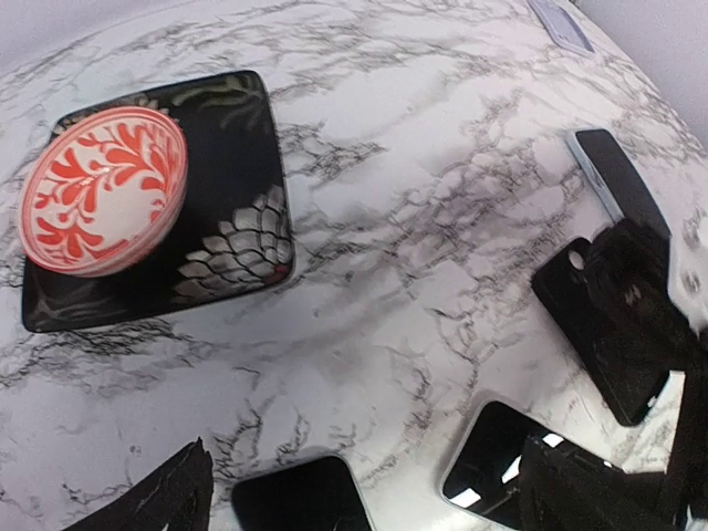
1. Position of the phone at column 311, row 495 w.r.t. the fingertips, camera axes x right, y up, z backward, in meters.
(-0.028, -0.067, -0.084)
